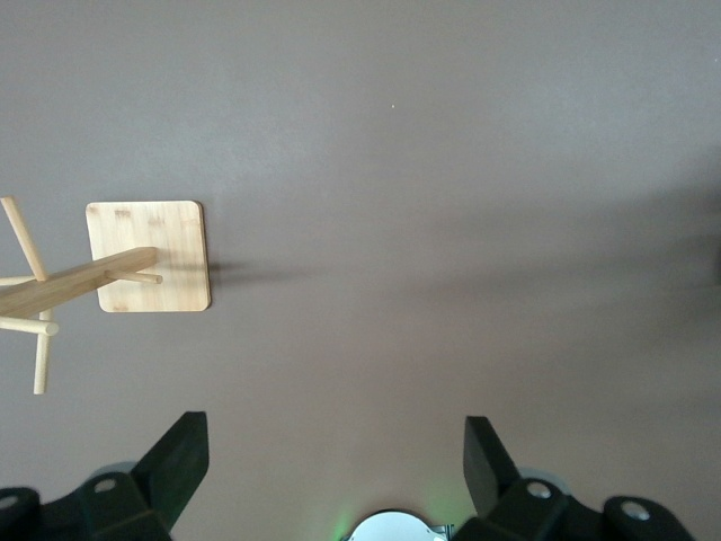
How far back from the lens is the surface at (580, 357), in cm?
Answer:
Roughly 66.7 cm
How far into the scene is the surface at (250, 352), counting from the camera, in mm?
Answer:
Roughly 663 mm
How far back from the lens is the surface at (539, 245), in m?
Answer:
Roughly 0.629 m
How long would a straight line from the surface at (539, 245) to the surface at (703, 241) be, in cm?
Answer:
Roughly 24.2 cm
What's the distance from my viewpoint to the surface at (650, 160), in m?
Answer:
Roughly 0.605 m
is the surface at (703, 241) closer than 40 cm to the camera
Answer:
No
